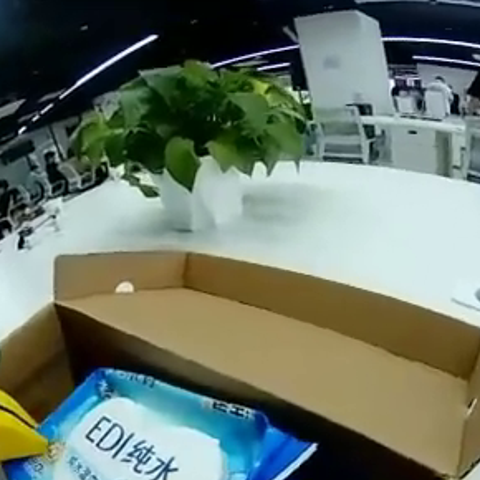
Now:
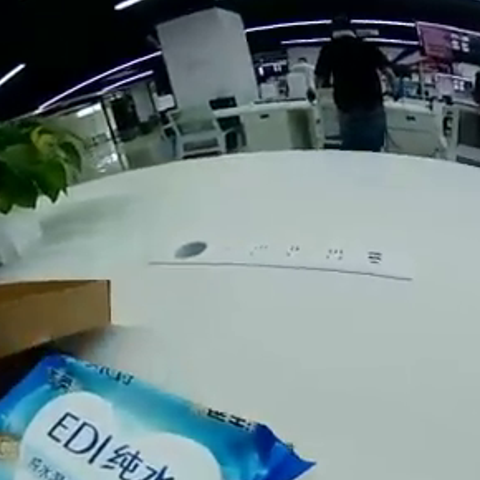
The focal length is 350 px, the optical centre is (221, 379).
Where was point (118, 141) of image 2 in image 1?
hidden
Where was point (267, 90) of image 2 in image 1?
[403, 104]
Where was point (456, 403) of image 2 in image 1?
out of view
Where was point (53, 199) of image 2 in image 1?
[268, 171]
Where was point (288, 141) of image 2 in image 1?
[434, 164]
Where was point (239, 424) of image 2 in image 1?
moved
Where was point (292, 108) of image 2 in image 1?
[439, 129]
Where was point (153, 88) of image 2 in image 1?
[288, 81]
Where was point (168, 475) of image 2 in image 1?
moved
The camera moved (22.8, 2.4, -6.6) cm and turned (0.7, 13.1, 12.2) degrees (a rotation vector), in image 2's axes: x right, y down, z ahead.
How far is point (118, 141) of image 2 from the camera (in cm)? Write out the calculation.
In image 1: hidden, so can't triangulate
Depth ≈ 445.2 cm
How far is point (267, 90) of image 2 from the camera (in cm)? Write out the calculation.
In image 1: (403, 104)
Lens distortion: too large to triangulate
Depth ≈ 380.6 cm
